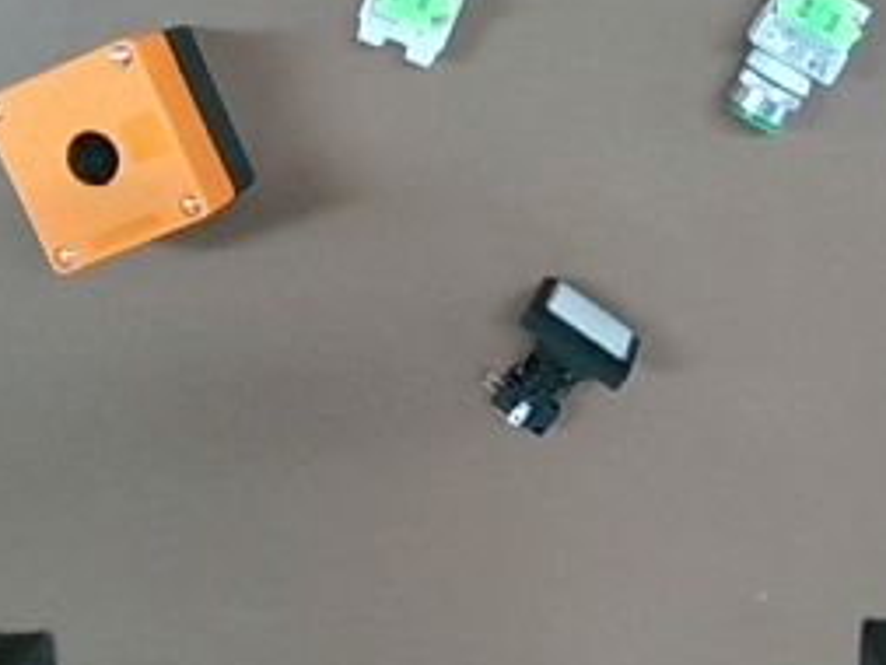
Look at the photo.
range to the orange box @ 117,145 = 53 cm.
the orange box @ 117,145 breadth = 9 cm.
